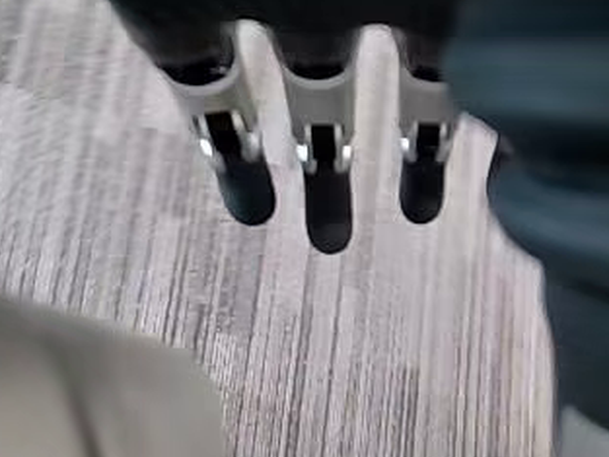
1. dist point (518, 216) to point (526, 74)? Use centimeters. Use a full sentence.
The direct distance between point (518, 216) and point (526, 74) works out to 1.7cm.
2. What's the distance to point (397, 409) from the camera position? Use centimeters. Use a full sentence.
From the lens, point (397, 409) is about 56.5cm away.
3. Determine the distance from point (380, 298) to point (471, 452). Use centimeters. Use a full sentence.
Between point (380, 298) and point (471, 452), the distance is 19.0cm.
4. Camera-to-point (364, 380) range? Use centimeters. Use a full sentence.
The camera sees point (364, 380) at a depth of 56.6cm.
5. If I'm looking through this camera, how far away is point (380, 298)? Use centimeters. Use a full sentence.
The distance from the camera to point (380, 298) is 59.9cm.
